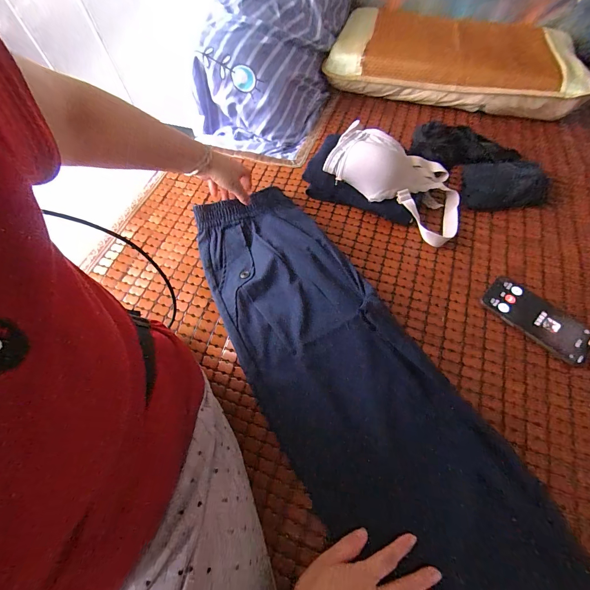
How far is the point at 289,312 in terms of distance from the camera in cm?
49.9

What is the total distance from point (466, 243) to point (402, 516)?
0.46m

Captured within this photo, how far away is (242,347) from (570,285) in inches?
22.50

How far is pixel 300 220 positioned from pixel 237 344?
25.8 cm

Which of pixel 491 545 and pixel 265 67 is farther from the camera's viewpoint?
pixel 265 67

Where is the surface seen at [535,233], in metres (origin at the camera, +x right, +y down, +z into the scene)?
(0.462, -0.119, 0.572)

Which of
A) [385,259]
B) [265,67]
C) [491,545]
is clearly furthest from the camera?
[265,67]

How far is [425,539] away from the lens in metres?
0.35

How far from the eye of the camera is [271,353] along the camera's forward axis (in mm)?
469

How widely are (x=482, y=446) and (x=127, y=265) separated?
644 millimetres

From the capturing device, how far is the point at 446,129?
27.45 inches

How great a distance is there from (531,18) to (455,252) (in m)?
0.92

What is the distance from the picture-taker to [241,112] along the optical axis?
68.2 cm

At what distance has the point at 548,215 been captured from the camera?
58.8 cm

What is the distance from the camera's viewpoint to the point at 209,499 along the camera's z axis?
0.30 metres

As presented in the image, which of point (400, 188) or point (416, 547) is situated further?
point (400, 188)

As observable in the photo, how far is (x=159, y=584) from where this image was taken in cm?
26.7

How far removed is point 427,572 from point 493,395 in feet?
0.78

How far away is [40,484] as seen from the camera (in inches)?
7.36

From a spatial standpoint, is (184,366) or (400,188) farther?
(400,188)

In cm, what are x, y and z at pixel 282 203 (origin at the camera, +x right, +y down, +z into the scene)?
(-2.6, -18.5, 60.5)

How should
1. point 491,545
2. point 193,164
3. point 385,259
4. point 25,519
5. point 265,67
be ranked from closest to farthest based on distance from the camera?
1. point 25,519
2. point 491,545
3. point 193,164
4. point 385,259
5. point 265,67

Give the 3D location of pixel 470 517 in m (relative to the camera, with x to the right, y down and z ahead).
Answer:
(0.211, 0.268, 0.361)
